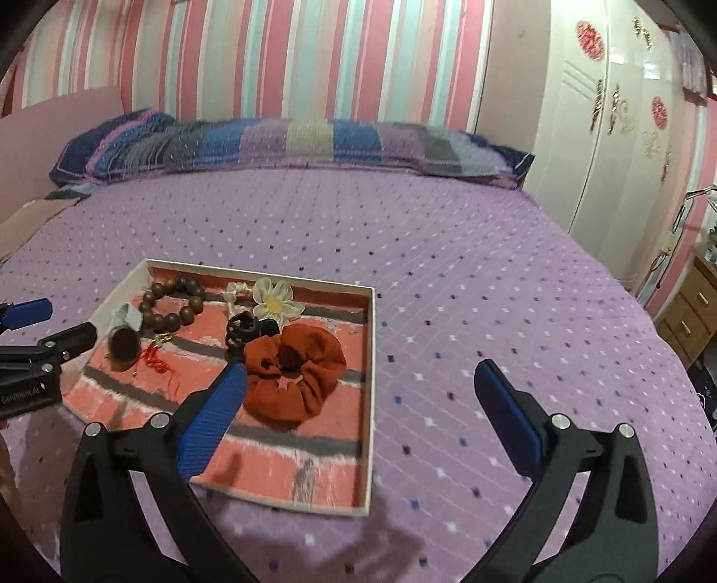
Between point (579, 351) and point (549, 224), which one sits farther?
point (549, 224)

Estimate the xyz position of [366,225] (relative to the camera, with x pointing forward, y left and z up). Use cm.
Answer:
(52.4, -1.7, 11.5)

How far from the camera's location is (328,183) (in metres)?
0.74

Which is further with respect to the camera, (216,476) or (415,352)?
(415,352)

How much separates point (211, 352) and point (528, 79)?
4.813 ft

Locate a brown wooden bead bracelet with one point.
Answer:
(172, 319)

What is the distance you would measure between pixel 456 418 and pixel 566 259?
1.821ft

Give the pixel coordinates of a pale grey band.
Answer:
(126, 315)

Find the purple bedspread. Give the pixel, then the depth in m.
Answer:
[493,278], 0.424 m

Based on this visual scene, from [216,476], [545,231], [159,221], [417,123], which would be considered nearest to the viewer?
[216,476]

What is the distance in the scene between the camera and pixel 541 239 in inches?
24.16

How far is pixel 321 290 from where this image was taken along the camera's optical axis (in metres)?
0.33

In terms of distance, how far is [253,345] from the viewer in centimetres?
22.3

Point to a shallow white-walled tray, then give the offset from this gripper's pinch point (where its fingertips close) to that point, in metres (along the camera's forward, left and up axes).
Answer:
(371, 381), offset (0.092, -0.011, -0.043)

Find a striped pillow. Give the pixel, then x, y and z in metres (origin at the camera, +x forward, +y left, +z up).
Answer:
[291,143], at (0.841, 0.224, 0.486)

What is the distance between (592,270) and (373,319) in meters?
0.62

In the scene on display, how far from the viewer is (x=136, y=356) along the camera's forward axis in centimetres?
22.1

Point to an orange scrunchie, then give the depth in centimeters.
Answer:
[294, 374], 23.6 centimeters

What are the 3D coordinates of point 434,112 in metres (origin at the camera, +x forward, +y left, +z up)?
(1.321, -0.443, 0.995)

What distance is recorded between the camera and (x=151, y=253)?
387 millimetres

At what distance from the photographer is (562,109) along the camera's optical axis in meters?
0.76

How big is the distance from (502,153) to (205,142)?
124.1 cm

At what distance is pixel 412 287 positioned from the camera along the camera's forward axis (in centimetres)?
38.4
